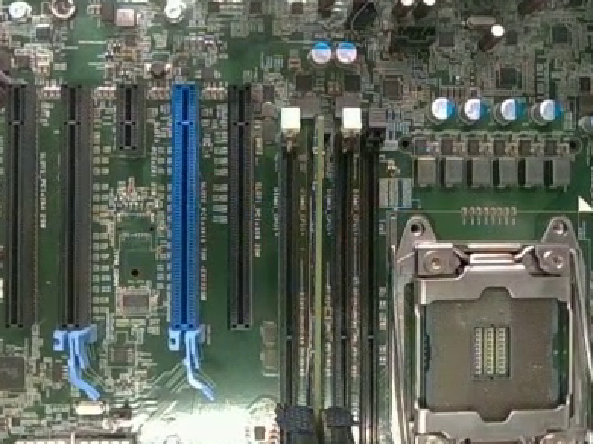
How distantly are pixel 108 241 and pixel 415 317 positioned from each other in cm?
12.1

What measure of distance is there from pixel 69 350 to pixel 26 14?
0.128 m

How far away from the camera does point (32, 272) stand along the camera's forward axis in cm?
22.4

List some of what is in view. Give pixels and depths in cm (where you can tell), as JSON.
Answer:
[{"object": "ram", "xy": [317, 274]}, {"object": "processor socket", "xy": [494, 350], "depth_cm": 23.3}]

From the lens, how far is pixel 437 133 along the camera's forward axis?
0.233m

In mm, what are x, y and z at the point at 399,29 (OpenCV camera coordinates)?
(38, -72, 222)

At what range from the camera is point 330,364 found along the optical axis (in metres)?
0.231

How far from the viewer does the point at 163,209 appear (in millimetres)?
229

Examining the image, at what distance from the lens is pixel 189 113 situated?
22.2 cm

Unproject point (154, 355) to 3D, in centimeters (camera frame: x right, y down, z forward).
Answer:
(-5.4, 5.1, 22.9)

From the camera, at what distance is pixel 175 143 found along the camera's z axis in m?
0.222

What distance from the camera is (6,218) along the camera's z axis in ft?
0.724

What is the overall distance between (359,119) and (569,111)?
0.089 meters

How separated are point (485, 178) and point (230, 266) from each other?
0.338ft

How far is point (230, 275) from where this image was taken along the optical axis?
0.228 meters
